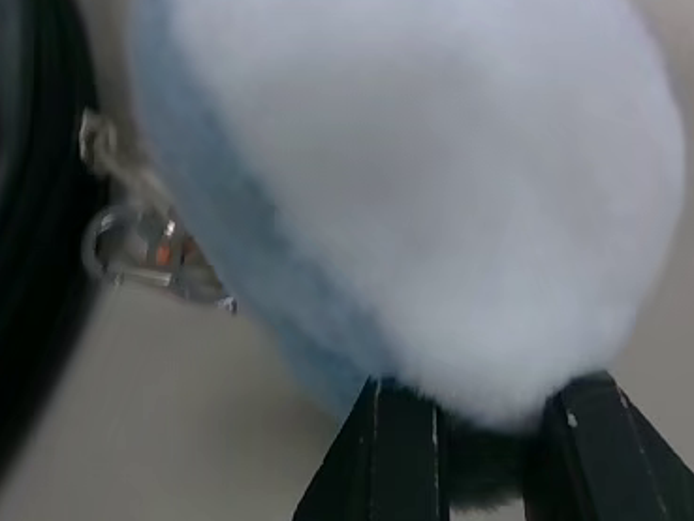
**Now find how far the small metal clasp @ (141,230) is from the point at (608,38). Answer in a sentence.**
They're about 8.7 cm apart.

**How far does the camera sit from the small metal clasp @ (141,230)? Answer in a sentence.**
That's 13.8 cm.

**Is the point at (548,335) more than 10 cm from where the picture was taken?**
Nope.

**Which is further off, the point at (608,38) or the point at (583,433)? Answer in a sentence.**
The point at (608,38) is more distant.

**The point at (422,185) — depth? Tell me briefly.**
About 7.8 cm from the camera.

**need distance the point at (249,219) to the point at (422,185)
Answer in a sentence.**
I'd say 2.0 cm.

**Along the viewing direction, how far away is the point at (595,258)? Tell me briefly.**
8.1 cm.

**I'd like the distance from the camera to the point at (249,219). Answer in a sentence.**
Its depth is about 8.3 cm.

